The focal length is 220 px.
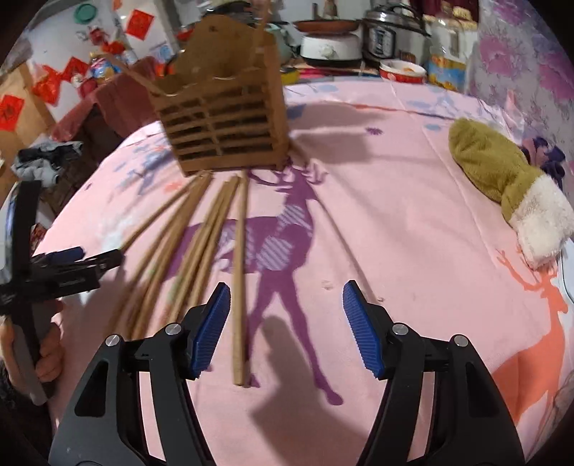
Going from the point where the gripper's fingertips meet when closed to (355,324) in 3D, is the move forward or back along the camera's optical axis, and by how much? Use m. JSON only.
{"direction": "back", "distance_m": 0.039}

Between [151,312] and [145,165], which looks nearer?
[151,312]

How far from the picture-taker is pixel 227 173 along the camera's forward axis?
0.253 metres

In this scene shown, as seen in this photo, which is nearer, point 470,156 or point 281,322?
point 281,322

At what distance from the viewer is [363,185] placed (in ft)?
0.658

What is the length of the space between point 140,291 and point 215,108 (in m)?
0.195

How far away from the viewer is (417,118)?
0.947 ft

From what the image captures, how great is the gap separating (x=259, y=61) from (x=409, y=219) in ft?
0.632

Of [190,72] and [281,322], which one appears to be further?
[190,72]

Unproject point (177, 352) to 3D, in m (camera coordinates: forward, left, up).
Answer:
(0.062, 0.039, -0.043)

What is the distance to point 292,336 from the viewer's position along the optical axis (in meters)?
0.127

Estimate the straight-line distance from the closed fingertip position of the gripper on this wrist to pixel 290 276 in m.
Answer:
0.025

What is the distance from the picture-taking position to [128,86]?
1.133 m

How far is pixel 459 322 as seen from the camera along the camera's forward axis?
106 mm

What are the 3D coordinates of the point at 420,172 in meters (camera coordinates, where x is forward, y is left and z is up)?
(0.202, -0.144, 0.062)

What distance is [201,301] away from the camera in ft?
0.497

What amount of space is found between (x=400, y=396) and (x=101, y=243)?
1.064 feet

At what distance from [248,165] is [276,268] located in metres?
0.141

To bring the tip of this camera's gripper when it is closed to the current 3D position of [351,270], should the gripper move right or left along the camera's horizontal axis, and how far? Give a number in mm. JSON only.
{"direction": "right", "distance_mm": 43}

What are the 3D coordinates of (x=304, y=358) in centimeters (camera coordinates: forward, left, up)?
(11.6, -1.0, -7.8)

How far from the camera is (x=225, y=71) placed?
0.678 feet

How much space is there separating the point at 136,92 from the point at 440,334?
7.011ft

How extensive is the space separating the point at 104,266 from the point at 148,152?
0.982 feet

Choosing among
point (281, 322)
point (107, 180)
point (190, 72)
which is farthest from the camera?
point (107, 180)

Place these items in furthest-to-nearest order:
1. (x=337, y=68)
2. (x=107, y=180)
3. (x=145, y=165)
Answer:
(x=337, y=68) → (x=107, y=180) → (x=145, y=165)

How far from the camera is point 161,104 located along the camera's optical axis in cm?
19.4

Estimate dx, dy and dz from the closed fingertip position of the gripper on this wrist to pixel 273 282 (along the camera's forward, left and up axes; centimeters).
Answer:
(2.4, 1.1, -0.1)
